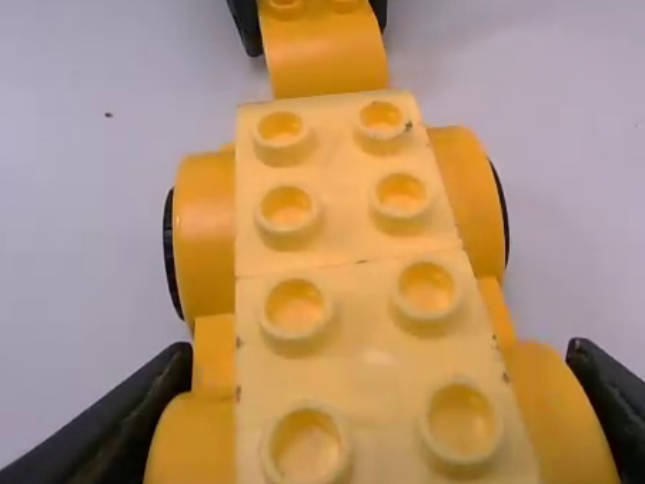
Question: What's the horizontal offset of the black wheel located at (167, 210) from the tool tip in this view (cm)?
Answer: left: 3.9cm

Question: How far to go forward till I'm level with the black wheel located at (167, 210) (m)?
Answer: 0.016m

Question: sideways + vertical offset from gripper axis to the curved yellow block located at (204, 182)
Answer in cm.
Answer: left: 3.1cm and up: 2.9cm

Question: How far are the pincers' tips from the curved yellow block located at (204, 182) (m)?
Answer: 0.045m

